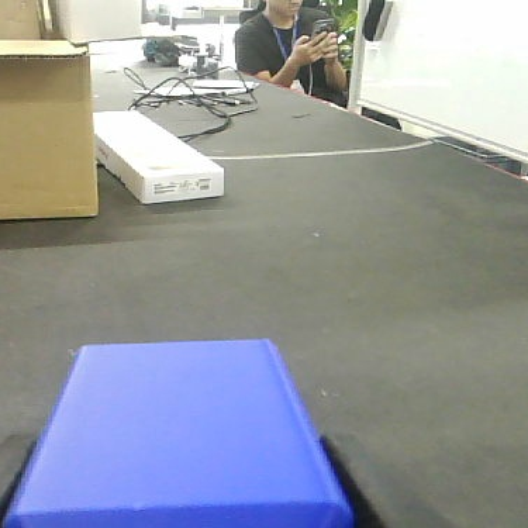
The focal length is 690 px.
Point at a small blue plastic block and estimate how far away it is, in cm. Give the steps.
Location: (178, 521)
Edge pixels: (10, 507), (349, 507)
Size in pixels = 349 − 10 = 339 px
Physical size ≈ 4.4 cm
Depth = focal length × physical size ÷ size in pixels = 690 × 4.4 ÷ 339 = 9.0 cm
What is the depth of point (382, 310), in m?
0.750
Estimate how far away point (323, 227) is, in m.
1.004
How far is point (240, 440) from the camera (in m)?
0.102
